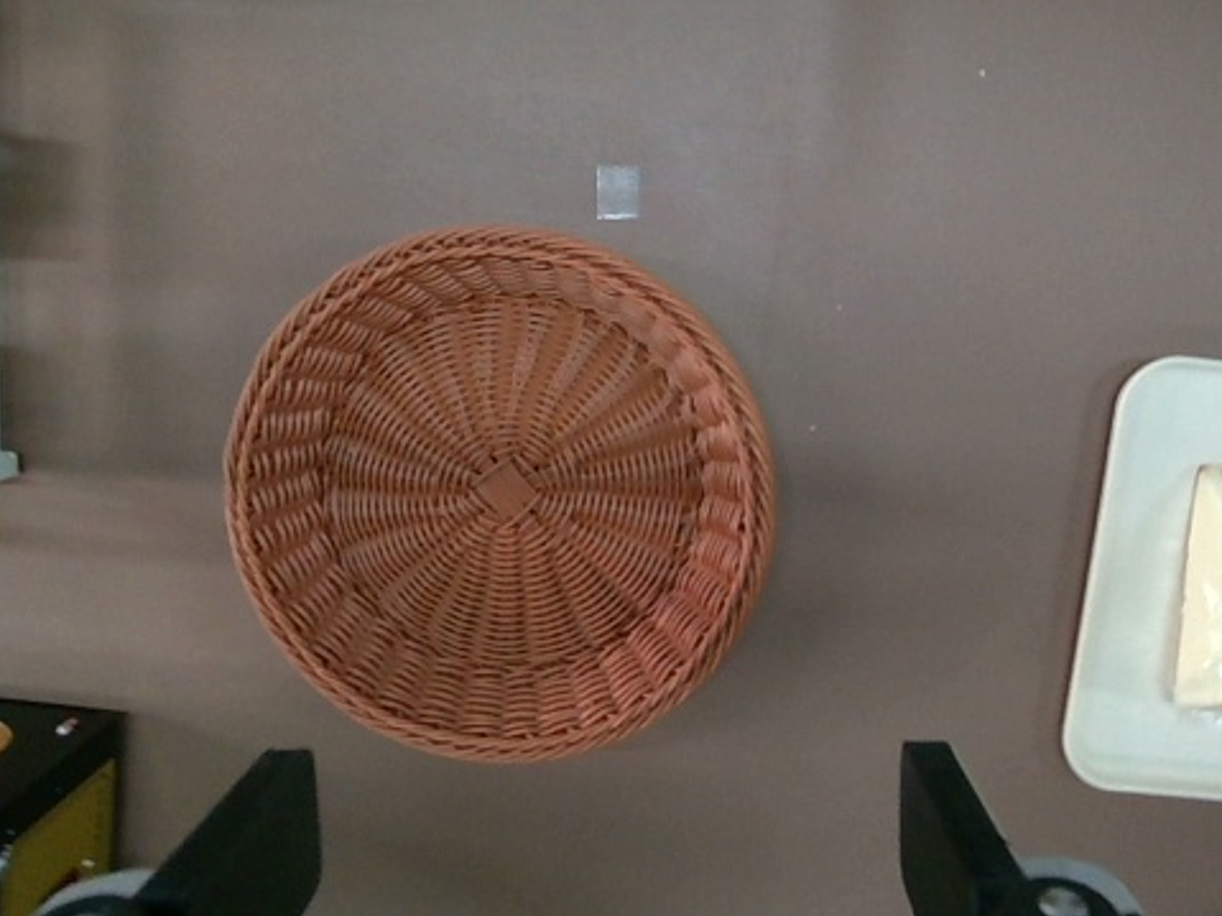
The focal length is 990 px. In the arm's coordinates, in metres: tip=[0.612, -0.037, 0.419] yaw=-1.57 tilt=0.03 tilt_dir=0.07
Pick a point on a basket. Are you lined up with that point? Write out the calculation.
Basket: at (501, 473)
Going straight down, the gripper lands at: (652, 395)
Gap right in the picture ≈ -0.088 m
Gap up in the picture ≈ -0.045 m
Picture right, in the arm's axes = (cos(yaw), sin(yaw)) = (cos(-1.57), sin(-1.57)) = (0.001, -1.000)
Picture up, in the arm's axes = (-sin(yaw), cos(yaw)) = (1.000, 0.001)
Move = gap right · picture right + gap up · picture up = -0.088 · (0.001, -1.000) + (-0.045) · (1.000, 0.001) = (-0.045, 0.088) m
Goal = tip + move = (0.612, -0.037) + (-0.045, 0.088) = (0.567, 0.051) m
Length of the move = √((-0.045)² + 0.088²) = 0.099 m
Lined up (within 0.02 m)? 0.099 ≥ 0.02, so no
